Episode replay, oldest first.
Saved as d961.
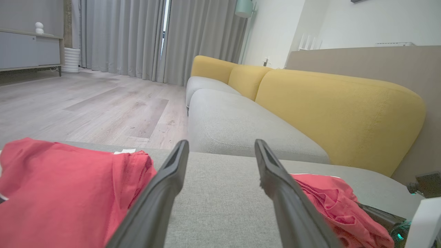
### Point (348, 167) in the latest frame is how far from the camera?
roughly 0.55 metres

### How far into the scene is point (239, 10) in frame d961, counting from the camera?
roughly 2.70 metres

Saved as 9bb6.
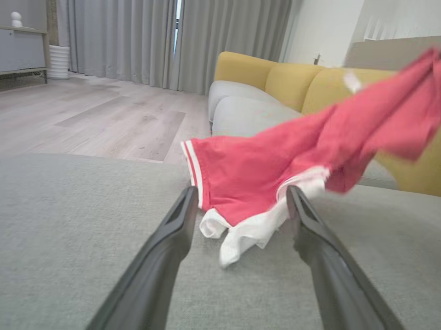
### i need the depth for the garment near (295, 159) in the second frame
roughly 0.28 metres

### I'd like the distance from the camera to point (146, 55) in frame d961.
roughly 3.09 metres

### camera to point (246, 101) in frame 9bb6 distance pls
roughly 1.30 metres

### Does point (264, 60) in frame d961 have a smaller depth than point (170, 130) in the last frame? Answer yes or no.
no

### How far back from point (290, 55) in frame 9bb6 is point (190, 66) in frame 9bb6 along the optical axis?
roughly 0.49 metres

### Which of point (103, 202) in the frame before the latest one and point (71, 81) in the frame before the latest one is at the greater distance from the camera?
point (71, 81) in the frame before the latest one

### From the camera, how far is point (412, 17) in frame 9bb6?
roughly 1.39 metres

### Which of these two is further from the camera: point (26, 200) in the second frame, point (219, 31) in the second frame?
point (219, 31) in the second frame

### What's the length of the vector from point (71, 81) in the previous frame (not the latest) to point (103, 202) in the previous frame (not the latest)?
roughly 2.63 metres

